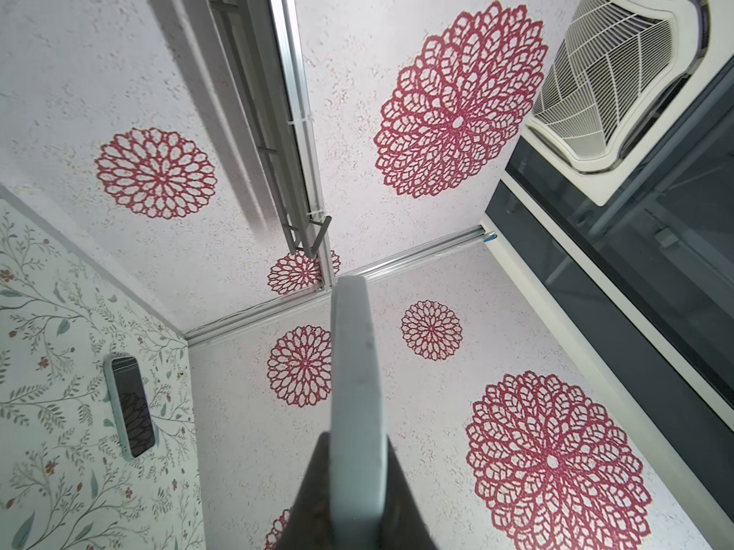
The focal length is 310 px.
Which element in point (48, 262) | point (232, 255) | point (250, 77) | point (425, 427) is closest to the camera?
point (250, 77)

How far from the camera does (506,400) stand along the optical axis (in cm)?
79.1

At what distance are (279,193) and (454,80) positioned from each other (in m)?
0.377

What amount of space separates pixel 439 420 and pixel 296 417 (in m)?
0.354

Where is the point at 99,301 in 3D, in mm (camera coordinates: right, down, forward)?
(-444, 42, 499)

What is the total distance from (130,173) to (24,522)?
16.63 inches

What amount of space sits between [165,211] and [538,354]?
3.068ft

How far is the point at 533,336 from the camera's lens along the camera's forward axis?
2.877ft

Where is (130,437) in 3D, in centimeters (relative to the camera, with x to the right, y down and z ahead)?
(-36.0, 23.2, 46.1)

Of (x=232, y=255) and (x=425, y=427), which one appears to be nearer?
(x=232, y=255)

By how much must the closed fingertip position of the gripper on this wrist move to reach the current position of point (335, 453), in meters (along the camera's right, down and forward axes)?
(-0.004, -0.015, -0.032)

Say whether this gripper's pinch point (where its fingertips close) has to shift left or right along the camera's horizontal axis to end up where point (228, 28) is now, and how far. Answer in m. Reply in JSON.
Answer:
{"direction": "left", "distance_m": 0.135}

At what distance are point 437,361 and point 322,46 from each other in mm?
708

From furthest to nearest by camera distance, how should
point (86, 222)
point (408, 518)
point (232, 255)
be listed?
point (232, 255), point (86, 222), point (408, 518)

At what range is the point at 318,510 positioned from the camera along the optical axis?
0.066m

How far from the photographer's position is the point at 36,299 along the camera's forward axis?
377mm

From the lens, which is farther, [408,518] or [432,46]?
[432,46]

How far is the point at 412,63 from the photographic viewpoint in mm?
516

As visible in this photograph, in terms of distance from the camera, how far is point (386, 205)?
30.10 inches

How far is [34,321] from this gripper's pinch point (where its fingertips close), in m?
0.486

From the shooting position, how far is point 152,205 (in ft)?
1.745

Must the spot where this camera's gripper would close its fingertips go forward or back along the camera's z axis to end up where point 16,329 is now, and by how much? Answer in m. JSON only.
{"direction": "forward", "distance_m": 0.244}

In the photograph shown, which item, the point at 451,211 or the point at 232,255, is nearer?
the point at 232,255

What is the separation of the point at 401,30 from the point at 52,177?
553 millimetres

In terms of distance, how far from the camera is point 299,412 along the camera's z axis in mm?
773

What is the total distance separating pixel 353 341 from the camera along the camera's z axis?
80 millimetres

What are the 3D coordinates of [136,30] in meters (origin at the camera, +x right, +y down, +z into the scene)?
(-0.264, -0.262, 0.342)
